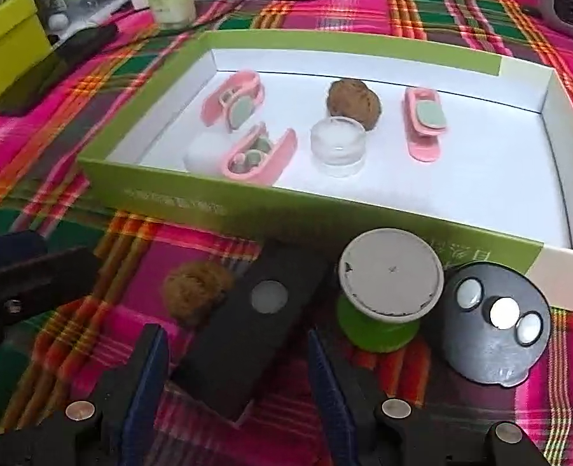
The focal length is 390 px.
nearest to cam (the surface at (x=350, y=74)|the surface at (x=516, y=125)) = the surface at (x=516, y=125)
estimated depth of the surface at (x=526, y=94) = 205 mm
the surface at (x=226, y=376) distance from viewpoint = 114 mm
measured depth of the surface at (x=390, y=239) = 126 mm
sensor-to-surface at (x=175, y=163) distance = 211 mm
the surface at (x=463, y=270) depth estimate = 127 mm
